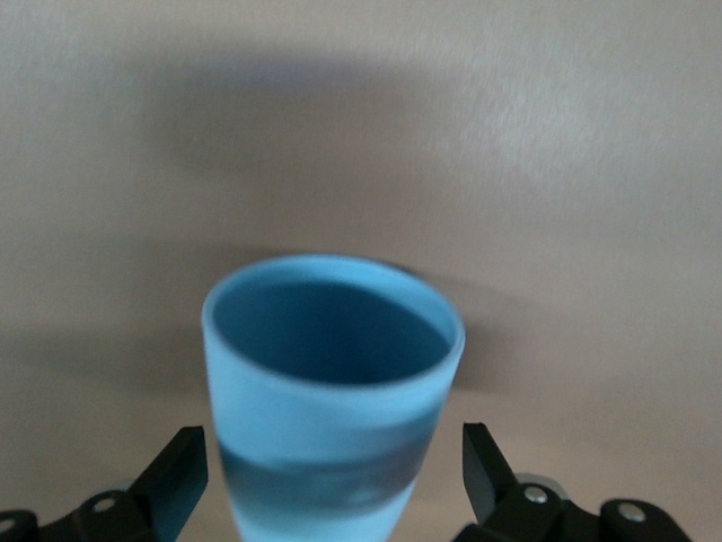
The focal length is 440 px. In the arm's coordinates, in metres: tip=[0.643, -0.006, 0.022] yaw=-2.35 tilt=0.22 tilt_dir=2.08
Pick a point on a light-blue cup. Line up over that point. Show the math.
Light-blue cup: at (334, 350)
Spot straight below the gripper: (335, 431)
Error right in the picture ≈ -0.002 m
Error up in the picture ≈ 0.023 m
Picture right, in the arm's axes = (cos(yaw), sin(yaw)) = (cos(-2.35), sin(-2.35)) = (-0.703, -0.711)
Picture up, in the arm's axes = (-sin(yaw), cos(yaw)) = (0.711, -0.703)
Move = error right × picture right + error up × picture up = -0.002 × (-0.703, -0.711) + 0.023 × (0.711, -0.703) = (0.018, -0.015) m
New position = tip + move = (0.643, -0.006) + (0.018, -0.015) = (0.661, -0.021) m
Length of the move = √(0.018² + (-0.015)²) = 0.023 m
Lined up already (within 0.02 m)? 0.023 ≥ 0.02, so no
